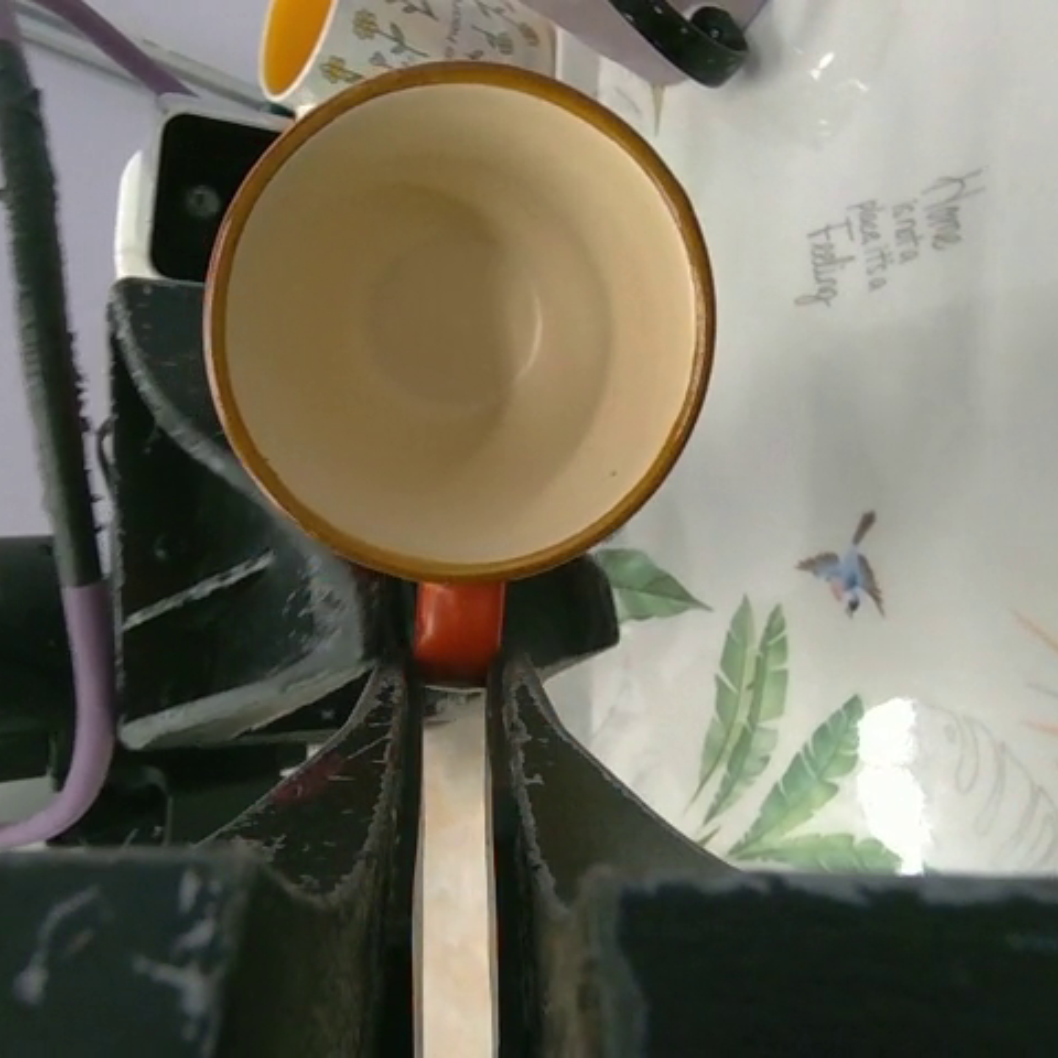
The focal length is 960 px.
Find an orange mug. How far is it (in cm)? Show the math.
Pixel: (459, 296)
Edge pixels: (262, 156), (639, 505)
Apparent size = √((639 - 262)² + (505 - 156)²) = 514 px
Actual size ≈ 6.5 cm
Depth = focal length × actual size / apparent size = 960 × 6.5 / 514 = 12.1 cm
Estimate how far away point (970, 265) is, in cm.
27.5
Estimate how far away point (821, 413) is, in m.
0.310
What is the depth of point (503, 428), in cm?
13.5
